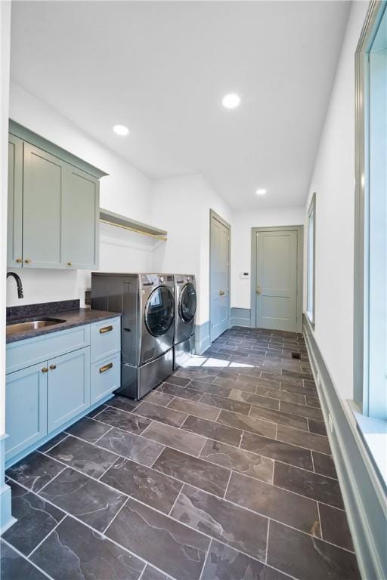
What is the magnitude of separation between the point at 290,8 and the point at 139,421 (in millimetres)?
2990

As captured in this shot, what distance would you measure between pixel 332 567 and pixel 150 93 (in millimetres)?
3194

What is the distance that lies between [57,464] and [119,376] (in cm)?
87

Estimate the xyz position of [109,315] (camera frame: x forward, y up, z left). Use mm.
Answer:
(2186, -239, 789)

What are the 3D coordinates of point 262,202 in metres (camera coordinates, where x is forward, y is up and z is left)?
(4.82, 1.82, -1.44)

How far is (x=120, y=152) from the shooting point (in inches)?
117

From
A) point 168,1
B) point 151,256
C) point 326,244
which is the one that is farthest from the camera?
point 151,256

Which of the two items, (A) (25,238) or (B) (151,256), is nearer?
(A) (25,238)

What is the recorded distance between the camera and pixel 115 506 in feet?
4.08

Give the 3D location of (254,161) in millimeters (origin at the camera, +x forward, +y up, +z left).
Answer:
(3119, 1737, -820)

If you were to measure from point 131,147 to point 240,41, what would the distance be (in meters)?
1.71

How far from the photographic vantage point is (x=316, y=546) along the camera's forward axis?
41.8 inches

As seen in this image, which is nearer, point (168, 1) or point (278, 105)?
point (168, 1)

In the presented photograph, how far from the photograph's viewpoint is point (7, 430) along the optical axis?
4.62ft

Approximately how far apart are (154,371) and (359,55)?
8.94 ft

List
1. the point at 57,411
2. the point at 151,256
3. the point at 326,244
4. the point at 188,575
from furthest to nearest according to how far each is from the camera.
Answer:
the point at 151,256 > the point at 326,244 > the point at 57,411 > the point at 188,575

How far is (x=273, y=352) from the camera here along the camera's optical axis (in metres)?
3.76

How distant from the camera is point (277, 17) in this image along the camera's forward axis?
1386 millimetres

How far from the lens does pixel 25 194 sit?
5.68 ft

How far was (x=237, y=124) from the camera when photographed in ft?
7.76

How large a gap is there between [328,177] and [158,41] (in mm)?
1632

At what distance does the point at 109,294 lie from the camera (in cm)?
241

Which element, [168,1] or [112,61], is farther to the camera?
[112,61]
